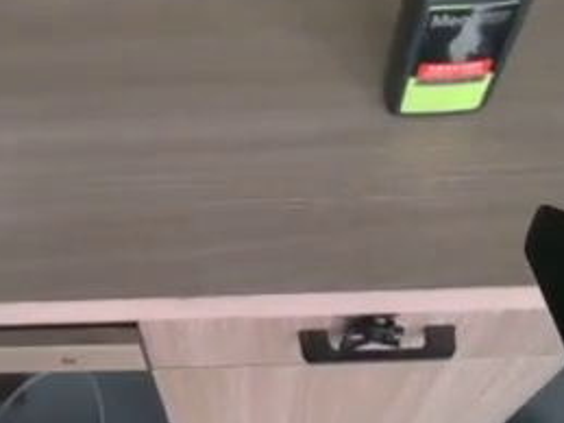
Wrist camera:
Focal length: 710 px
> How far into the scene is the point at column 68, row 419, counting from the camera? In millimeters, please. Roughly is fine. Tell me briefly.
About 1037 mm from the camera.
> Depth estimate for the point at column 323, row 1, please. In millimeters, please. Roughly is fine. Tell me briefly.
The depth is 552 mm.
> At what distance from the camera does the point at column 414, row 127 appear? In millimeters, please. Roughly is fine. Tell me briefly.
That's 491 mm.
